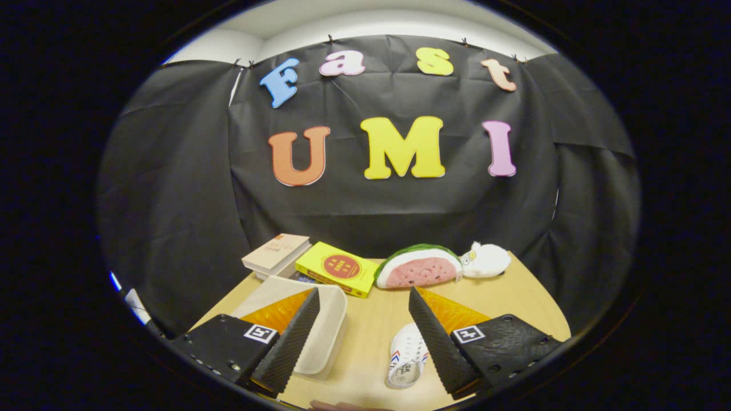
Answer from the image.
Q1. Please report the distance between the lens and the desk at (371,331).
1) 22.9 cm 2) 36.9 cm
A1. 2)

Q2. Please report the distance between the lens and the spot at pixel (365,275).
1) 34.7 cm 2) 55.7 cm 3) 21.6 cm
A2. 2)

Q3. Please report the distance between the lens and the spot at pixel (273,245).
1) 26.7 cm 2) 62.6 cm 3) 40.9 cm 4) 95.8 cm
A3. 2)

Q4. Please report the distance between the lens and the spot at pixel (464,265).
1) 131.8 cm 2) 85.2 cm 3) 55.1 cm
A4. 3)

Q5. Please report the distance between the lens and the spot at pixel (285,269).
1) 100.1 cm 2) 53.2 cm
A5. 2)

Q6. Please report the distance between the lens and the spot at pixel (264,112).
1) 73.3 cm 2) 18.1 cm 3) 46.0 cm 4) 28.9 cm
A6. 1)

